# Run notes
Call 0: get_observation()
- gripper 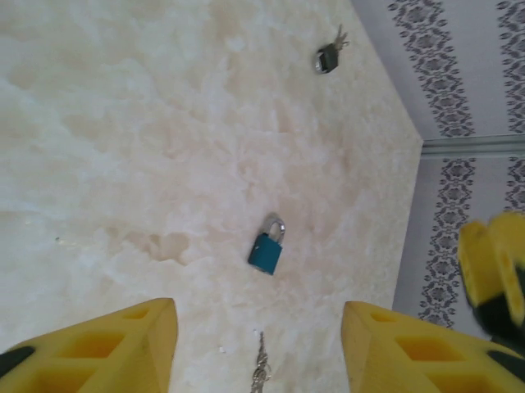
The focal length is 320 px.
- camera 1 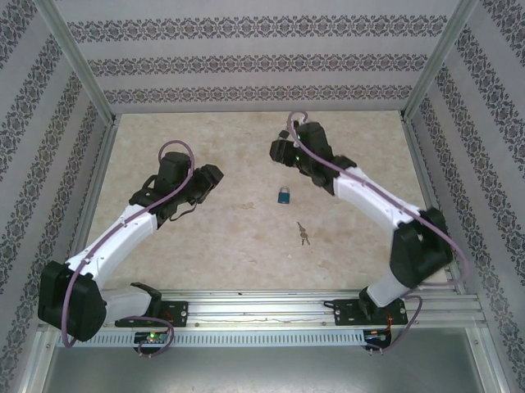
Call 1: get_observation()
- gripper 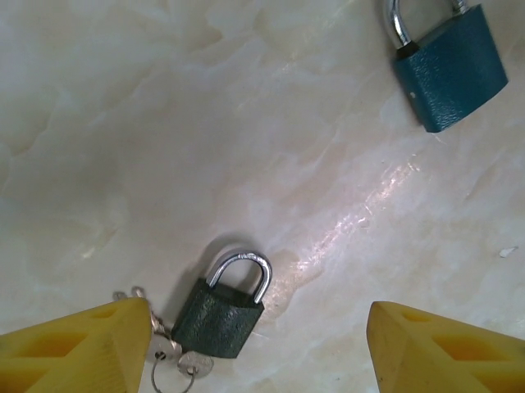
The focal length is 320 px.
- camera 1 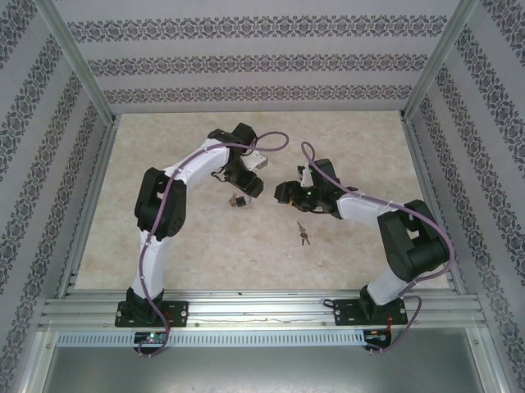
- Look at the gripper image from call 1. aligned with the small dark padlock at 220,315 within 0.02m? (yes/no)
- no
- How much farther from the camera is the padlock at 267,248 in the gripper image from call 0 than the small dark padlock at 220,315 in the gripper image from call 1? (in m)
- 0.22m
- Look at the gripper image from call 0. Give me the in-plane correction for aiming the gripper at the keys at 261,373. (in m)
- 0.00m to the right; 0.27m down
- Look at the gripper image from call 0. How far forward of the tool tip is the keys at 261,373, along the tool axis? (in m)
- about 0.18m
